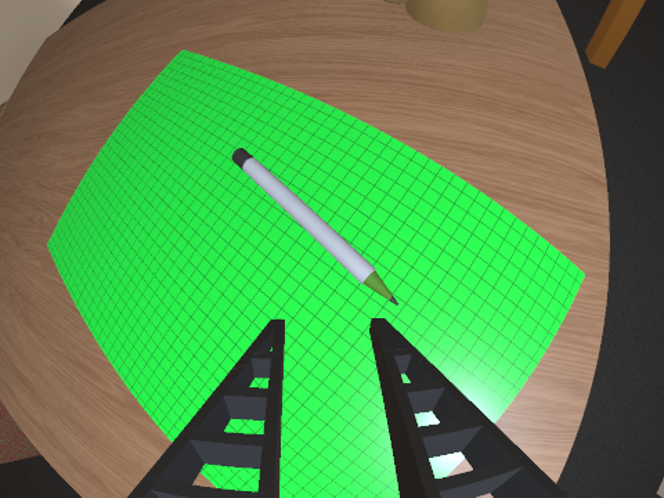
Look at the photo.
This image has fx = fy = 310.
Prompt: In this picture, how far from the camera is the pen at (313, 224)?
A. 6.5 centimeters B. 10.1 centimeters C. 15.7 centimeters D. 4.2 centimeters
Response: C. 15.7 centimeters

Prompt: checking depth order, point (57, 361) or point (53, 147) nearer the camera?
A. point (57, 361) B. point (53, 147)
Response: A. point (57, 361)

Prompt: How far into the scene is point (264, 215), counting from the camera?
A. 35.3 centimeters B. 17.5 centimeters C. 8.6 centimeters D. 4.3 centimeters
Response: B. 17.5 centimeters

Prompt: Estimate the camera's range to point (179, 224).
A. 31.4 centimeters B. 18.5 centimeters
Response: B. 18.5 centimeters

